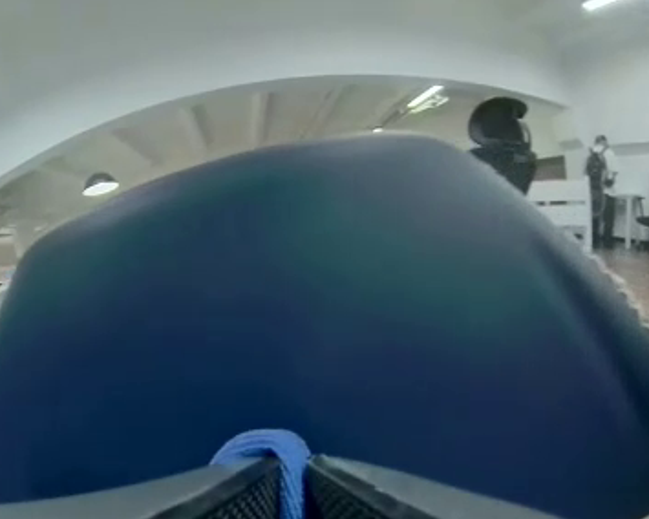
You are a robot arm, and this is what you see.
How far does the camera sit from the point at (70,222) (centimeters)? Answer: Around 11.6 cm.
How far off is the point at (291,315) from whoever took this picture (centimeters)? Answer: Close to 10.4 cm.
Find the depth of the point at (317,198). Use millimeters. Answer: About 123 mm from the camera.
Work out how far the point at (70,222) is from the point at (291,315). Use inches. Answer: About 5.2 in, straight-line.
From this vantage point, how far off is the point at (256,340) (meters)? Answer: Estimated at 0.100 m.
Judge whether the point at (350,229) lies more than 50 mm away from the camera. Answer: Yes.
